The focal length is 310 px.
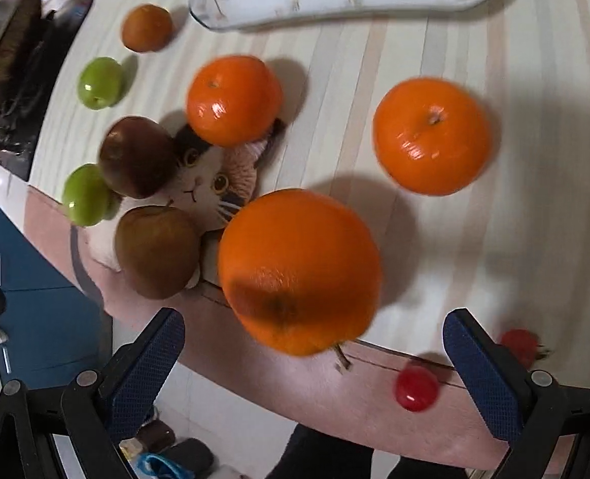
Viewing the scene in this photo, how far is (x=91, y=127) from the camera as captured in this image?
12.31 inches

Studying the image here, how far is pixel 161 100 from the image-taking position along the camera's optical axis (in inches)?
10.23

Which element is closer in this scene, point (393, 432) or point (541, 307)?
point (541, 307)

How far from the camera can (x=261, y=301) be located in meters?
0.13

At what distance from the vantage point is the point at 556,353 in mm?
134

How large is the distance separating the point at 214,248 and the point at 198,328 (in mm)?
66

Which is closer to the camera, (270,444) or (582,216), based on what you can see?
(582,216)

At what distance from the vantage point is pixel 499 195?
153 millimetres

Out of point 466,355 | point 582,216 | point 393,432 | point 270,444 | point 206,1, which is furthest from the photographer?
point 270,444

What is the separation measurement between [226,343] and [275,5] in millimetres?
273

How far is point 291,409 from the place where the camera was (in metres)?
0.20

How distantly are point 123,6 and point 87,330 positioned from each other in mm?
1516

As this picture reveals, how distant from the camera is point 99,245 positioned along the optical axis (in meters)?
0.29

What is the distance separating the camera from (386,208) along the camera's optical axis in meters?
0.18

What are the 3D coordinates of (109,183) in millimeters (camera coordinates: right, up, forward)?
(-151, 43, 219)

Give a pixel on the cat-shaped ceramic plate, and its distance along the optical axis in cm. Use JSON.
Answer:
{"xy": [206, 187], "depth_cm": 23.2}

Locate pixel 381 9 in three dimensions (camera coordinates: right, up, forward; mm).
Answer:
(59, 160, 169)

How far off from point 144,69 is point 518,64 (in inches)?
13.69
